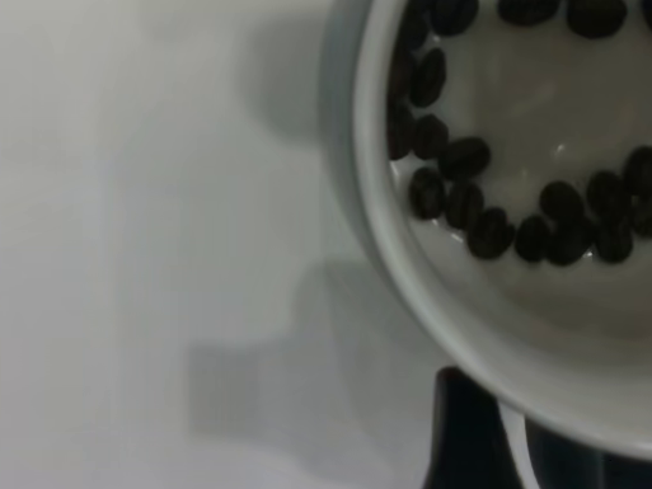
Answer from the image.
[INFO] estimated depth of the point at (585, 211): 19.5 cm.
[INFO] viewer distance to the point at (136, 264): 21.3 cm.
[INFO] camera-to-point at (221, 291) distance: 21.2 cm.
[INFO] less depth (the point at (455, 5) vs the point at (126, 396)): The point at (455, 5).
